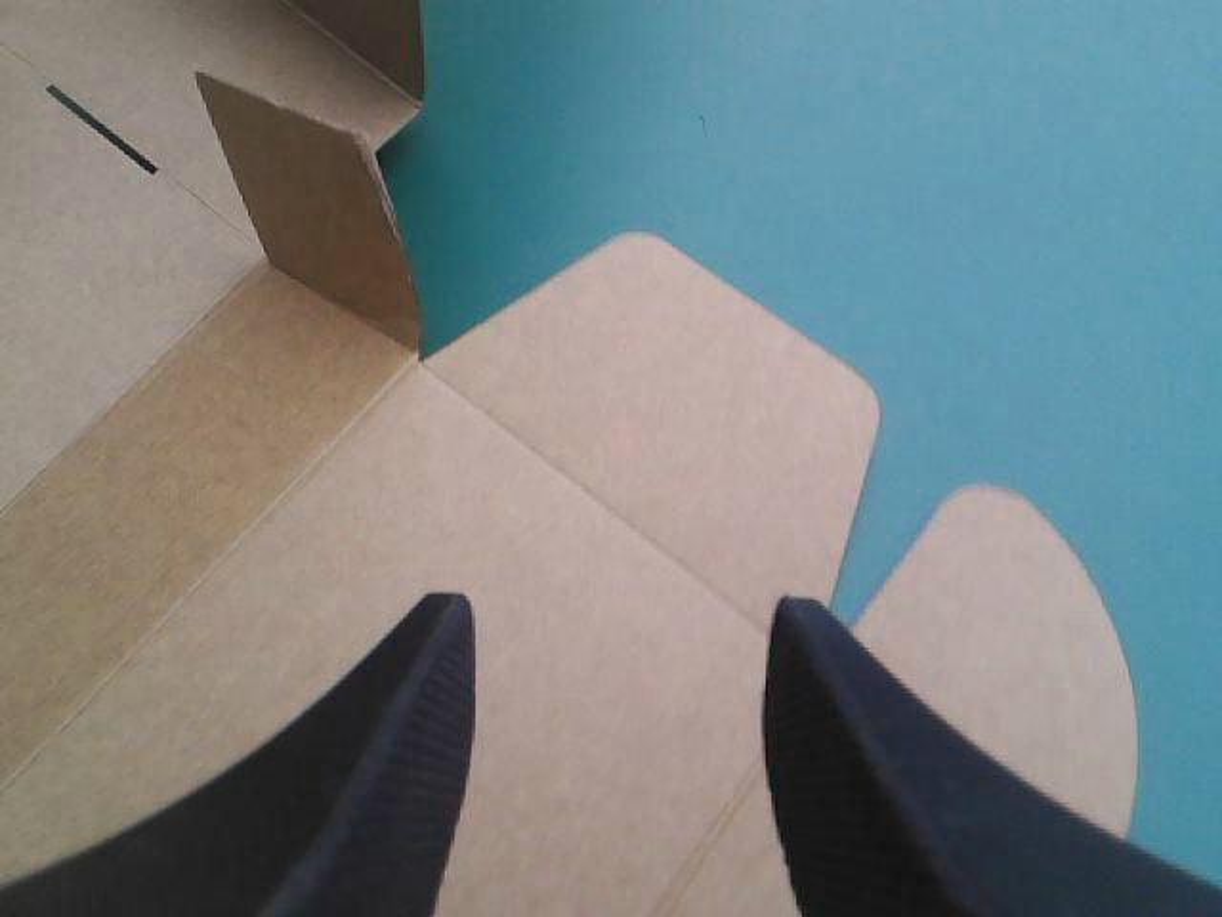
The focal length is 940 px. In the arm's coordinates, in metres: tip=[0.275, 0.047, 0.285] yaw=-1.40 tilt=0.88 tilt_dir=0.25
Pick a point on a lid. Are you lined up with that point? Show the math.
Lid: at (650, 423)
Spot straight below the gripper: (659, 835)
Gap right in the image ≈ -0.002 m
Gap up in the image ≈ 0.147 m
Image right, in the arm's axes = (cos(yaw), sin(yaw)) = (cos(-1.40), sin(-1.40)) = (0.170, -0.985)
Image up, in the arm's axes = (-sin(yaw), cos(yaw)) = (0.985, 0.170)
Move = gap right · image right + gap up · image up = -0.002 · (0.170, -0.985) + 0.147 · (0.985, 0.170) = (0.144, 0.027) m
Goal = tip + move = (0.275, 0.047) + (0.144, 0.027) = (0.419, 0.074) m
Distance to move = √(0.144² + 0.027²) = 0.147 m
Lined up (within 0.02 m)? 0.147 ≥ 0.02, so no
